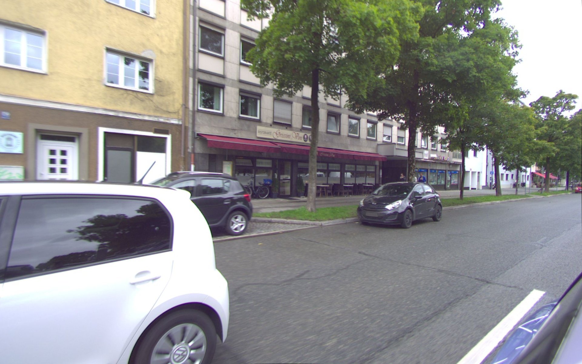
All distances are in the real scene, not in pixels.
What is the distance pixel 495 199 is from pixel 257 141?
18.3 meters

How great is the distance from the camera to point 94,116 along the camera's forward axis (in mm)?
11416

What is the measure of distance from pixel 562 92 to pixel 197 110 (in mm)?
46142

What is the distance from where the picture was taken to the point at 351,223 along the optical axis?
10.5m

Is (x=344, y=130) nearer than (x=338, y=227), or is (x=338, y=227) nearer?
(x=338, y=227)

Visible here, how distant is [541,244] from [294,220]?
21.3 ft

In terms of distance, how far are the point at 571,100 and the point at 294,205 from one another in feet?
140

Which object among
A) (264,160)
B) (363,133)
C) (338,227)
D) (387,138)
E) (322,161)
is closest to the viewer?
(338,227)

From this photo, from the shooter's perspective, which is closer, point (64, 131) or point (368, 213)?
point (368, 213)

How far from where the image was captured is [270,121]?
666 inches

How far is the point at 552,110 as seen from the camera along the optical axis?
3912 centimetres

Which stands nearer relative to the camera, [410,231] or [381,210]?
[410,231]

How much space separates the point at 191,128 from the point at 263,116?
428 cm

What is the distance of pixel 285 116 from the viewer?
17657 mm

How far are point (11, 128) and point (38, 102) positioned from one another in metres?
1.12

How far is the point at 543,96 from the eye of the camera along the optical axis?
38171 millimetres

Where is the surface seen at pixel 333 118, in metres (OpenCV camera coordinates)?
(3.20, -3.96, 20.70)

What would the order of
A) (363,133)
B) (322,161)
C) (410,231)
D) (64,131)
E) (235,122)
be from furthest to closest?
(363,133) → (322,161) → (235,122) → (64,131) → (410,231)

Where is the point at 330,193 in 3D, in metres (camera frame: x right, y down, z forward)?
(3.01, 0.99, 20.64)

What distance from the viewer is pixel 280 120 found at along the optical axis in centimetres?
1739

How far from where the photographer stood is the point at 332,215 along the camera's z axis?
426 inches

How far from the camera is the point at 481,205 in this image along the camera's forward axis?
18.3m

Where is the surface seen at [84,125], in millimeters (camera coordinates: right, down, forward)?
(-7530, -1905, 11172)
